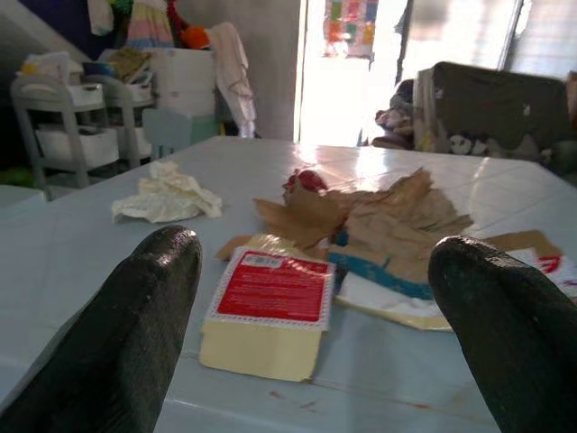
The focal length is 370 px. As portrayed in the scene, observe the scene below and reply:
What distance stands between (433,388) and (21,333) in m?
0.276

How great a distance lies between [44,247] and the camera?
1.201 ft

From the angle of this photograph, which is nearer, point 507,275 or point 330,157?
point 507,275

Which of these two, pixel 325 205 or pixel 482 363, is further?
pixel 325 205

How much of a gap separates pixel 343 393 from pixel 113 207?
0.342 meters

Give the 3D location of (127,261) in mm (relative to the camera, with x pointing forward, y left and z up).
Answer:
(75, 33, -9)

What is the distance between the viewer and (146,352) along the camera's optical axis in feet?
0.214

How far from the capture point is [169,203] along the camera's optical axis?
45.1 centimetres

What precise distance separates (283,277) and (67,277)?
0.191 metres

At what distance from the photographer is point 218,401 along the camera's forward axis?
208 millimetres

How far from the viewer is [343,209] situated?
39.7 centimetres

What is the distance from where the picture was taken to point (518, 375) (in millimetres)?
69

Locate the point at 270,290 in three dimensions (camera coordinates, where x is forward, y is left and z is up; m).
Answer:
(0.286, 0.016, -0.057)

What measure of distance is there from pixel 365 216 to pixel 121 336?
0.337 metres

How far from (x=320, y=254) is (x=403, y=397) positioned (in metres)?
0.157

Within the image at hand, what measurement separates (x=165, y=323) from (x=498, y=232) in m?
0.471

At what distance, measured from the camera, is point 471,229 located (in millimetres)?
456

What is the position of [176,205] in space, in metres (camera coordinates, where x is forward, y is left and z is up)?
(0.450, 0.139, 0.014)

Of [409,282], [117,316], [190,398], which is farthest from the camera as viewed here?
[409,282]

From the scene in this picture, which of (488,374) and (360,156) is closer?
(488,374)

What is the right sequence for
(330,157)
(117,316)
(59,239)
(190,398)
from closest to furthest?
(117,316)
(190,398)
(59,239)
(330,157)

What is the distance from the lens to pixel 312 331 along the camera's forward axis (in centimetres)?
24.7

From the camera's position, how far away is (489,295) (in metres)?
0.077
